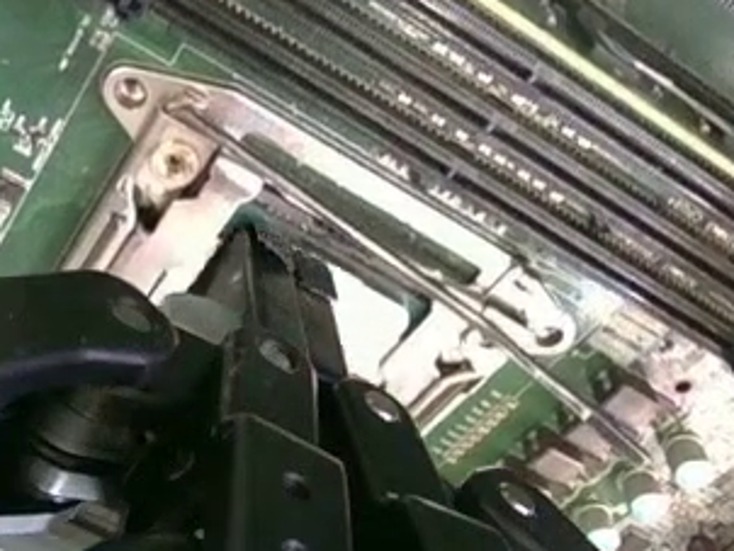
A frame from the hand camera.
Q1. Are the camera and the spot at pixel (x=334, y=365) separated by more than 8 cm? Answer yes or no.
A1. Yes

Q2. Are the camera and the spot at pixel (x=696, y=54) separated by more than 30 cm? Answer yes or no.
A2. No

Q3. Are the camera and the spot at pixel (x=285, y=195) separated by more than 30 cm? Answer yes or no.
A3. No

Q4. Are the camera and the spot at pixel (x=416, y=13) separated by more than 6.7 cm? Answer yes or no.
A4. Yes

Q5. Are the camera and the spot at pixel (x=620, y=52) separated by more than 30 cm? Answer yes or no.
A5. No

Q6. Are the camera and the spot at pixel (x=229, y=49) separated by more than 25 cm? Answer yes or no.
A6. No

